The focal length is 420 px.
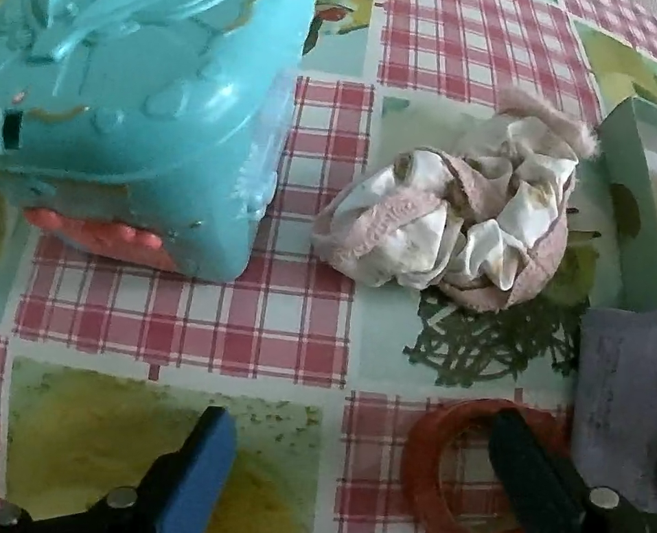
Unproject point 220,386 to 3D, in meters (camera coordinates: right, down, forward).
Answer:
(-0.034, 0.037, 0.125)

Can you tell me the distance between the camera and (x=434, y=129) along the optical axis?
16.5 centimetres

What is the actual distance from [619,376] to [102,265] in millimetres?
187

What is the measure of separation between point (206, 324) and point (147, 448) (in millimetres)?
45

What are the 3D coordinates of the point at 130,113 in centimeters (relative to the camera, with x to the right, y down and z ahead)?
(-3.0, -2.3, 5.5)

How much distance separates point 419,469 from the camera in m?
0.11

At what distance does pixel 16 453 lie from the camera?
109 millimetres

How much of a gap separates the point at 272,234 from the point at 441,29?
0.14m

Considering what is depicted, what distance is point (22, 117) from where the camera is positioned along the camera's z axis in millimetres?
55

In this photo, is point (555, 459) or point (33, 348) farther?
point (33, 348)

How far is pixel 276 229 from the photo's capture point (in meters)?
0.14

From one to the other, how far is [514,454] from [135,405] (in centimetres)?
11.3

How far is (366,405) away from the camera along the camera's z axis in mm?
128

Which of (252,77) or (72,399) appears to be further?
(72,399)

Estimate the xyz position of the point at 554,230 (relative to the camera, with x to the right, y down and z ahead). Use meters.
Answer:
(0.074, -0.013, 0.124)

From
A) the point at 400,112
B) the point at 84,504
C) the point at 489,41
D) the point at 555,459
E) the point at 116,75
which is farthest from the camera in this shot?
the point at 489,41

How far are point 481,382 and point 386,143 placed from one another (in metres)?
0.10

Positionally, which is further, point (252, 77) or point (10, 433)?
point (10, 433)

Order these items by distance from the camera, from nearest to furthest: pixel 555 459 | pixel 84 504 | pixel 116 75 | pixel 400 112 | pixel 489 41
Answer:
pixel 116 75 < pixel 555 459 < pixel 84 504 < pixel 400 112 < pixel 489 41

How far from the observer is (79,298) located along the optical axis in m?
0.13

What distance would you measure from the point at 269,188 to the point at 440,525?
0.11 metres

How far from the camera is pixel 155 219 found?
79 mm

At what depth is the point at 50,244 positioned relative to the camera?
0.444 ft
